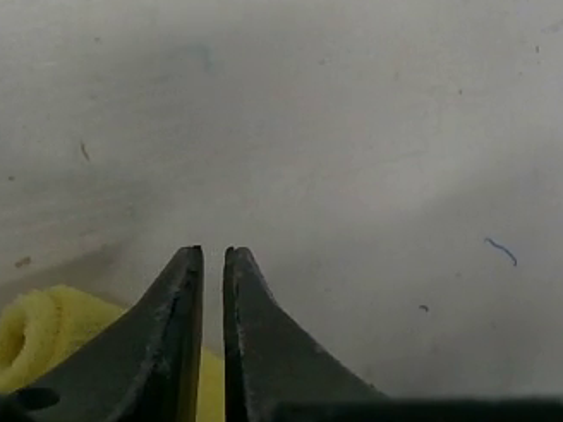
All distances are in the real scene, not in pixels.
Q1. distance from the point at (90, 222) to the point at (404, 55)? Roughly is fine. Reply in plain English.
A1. Measured in 3D, the distance from the point at (90, 222) to the point at (404, 55) is 11 cm.

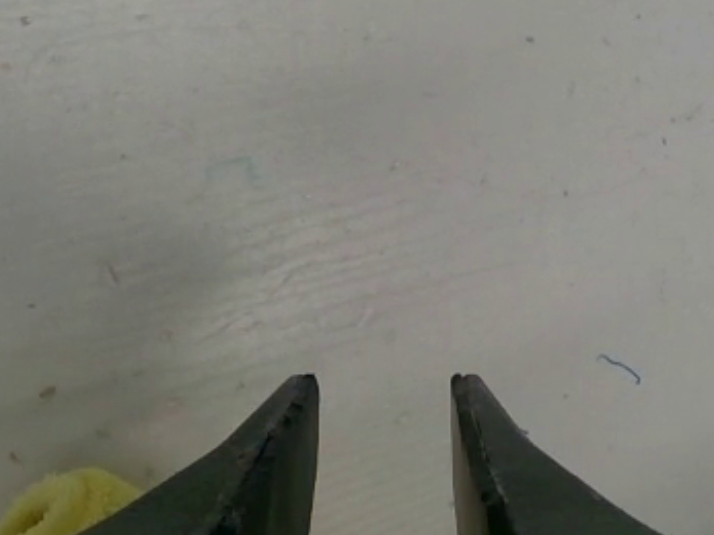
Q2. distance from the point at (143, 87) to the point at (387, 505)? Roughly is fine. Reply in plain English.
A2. Measured in 3D, the distance from the point at (143, 87) to the point at (387, 505) is 13 cm.

